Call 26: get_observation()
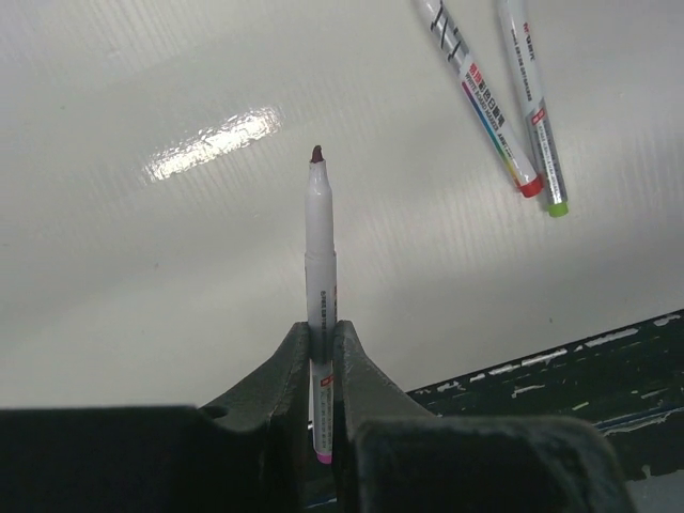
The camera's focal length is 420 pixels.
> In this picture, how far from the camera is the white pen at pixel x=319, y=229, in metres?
Approx. 0.121 meters
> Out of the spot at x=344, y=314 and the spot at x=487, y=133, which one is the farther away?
The spot at x=344, y=314
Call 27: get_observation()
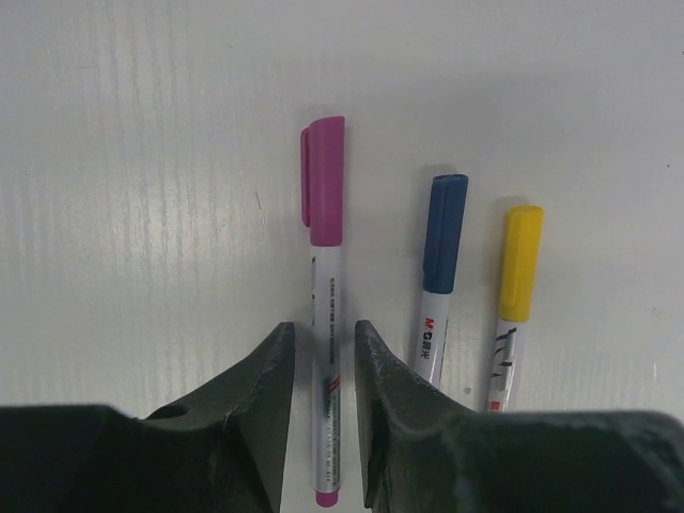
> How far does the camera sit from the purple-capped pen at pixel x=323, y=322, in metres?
Approx. 0.147 meters
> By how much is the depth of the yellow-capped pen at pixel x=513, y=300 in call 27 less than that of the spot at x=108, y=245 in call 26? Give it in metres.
0.071 meters
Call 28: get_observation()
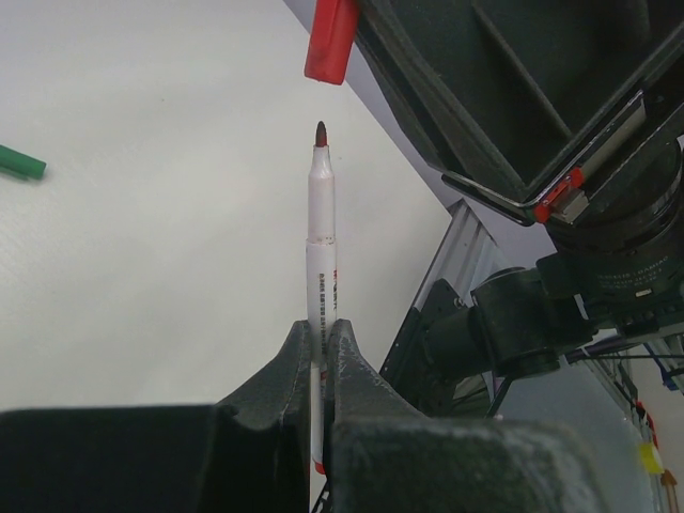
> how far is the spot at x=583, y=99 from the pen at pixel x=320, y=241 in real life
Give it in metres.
Approx. 0.089 meters
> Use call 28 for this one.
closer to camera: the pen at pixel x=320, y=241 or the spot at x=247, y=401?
The spot at x=247, y=401
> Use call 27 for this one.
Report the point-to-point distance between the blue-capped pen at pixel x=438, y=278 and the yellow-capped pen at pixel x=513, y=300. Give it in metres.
Approx. 0.030 meters
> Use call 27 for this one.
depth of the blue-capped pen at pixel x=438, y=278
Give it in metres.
Approx. 0.144 meters
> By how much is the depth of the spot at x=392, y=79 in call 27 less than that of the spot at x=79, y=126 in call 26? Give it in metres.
0.057 meters
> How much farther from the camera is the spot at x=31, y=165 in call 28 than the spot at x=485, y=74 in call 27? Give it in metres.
0.097 meters
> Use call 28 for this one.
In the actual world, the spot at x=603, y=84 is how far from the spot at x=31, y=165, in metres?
Approx. 0.287 meters
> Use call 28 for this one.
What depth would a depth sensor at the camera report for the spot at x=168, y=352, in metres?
Approx. 0.259 meters
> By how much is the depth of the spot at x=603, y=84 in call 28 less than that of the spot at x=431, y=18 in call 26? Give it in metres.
0.055 meters
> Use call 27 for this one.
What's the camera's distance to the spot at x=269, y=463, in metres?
Approx. 0.093 meters
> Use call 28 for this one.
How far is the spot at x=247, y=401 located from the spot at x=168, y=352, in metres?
Approx. 0.204 meters
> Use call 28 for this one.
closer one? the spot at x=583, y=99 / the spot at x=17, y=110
The spot at x=583, y=99
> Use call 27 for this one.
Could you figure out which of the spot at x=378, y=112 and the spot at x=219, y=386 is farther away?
The spot at x=378, y=112
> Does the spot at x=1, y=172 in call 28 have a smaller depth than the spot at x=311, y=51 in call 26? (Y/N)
N
